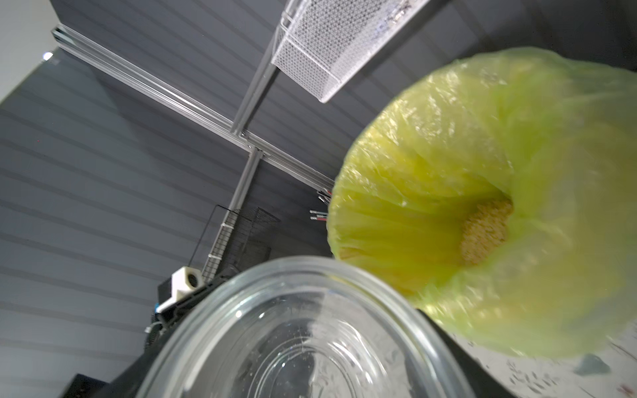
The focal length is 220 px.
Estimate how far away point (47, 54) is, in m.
0.556
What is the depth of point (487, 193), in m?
0.343
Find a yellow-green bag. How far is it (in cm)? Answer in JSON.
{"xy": [516, 125], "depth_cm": 18.8}
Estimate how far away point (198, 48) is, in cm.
51.8
